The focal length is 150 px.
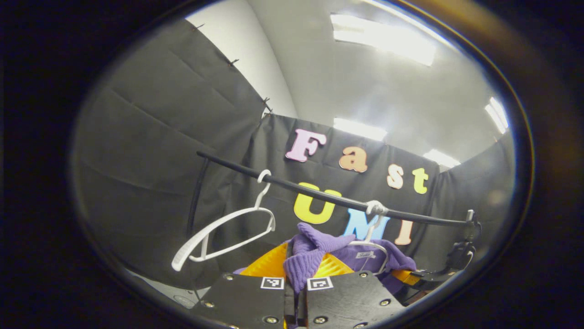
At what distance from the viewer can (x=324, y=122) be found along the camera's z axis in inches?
142.94

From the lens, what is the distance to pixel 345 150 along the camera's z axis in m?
1.224

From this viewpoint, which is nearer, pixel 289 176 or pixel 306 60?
pixel 289 176

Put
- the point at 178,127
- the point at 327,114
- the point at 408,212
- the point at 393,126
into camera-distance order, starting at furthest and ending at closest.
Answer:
the point at 327,114, the point at 393,126, the point at 408,212, the point at 178,127

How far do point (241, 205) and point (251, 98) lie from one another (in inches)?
42.07

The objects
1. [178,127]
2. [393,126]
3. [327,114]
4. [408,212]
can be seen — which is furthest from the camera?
[327,114]

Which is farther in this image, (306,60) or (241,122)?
(306,60)

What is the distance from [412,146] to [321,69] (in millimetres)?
2978

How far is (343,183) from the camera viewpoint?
1.091 m

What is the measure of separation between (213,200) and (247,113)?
0.878 metres

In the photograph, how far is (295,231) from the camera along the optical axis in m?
0.941

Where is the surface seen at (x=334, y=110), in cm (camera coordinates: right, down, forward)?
(94.1, -145.6, 297.1)

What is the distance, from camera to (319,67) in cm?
187.5

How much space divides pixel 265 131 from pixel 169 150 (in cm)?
89.3

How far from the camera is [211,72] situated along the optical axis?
696 mm

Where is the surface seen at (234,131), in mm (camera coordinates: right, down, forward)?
(-477, -325, 1083)

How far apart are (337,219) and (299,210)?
0.291 metres

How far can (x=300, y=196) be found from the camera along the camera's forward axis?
107.5cm

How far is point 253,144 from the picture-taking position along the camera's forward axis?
1223 millimetres

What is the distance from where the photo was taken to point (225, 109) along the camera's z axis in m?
0.944

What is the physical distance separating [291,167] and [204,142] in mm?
703

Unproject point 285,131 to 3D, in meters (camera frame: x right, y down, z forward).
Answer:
(-0.068, -0.380, 1.342)

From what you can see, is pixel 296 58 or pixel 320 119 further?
pixel 320 119
